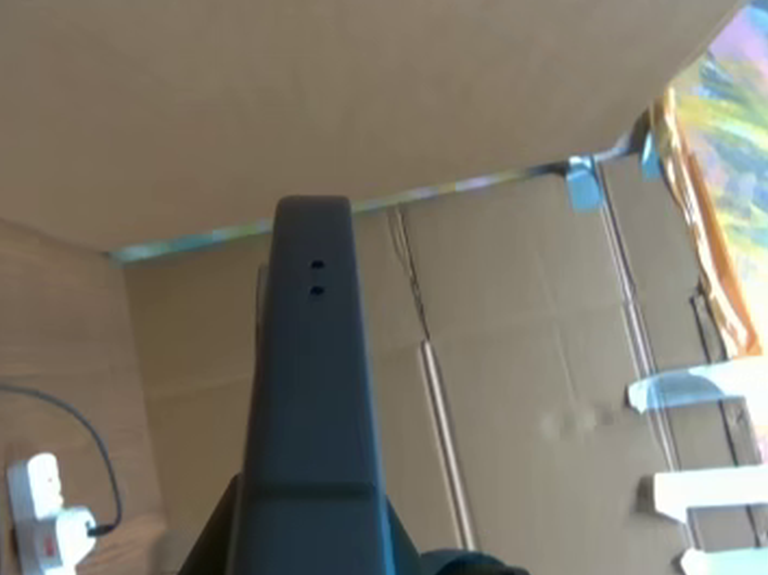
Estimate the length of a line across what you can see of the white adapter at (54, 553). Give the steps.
Physical size ≈ 6.5 cm
Endpoints: (20, 558), (91, 548)
Size in the image = √((91 − 20)² + (558 − 548)²) = 72 px
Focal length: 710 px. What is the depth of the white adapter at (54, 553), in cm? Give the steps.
Depth = focal length × physical size ÷ size in the image = 710 × 6.5 ÷ 72 = 64.1 cm
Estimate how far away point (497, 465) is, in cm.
101.9
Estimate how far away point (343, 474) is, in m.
0.075
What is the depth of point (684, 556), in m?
0.973
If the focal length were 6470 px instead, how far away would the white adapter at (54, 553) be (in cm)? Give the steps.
Depth = focal length × physical size ÷ size in the image = 6470 × 6.5 ÷ 72 = 584.1 cm
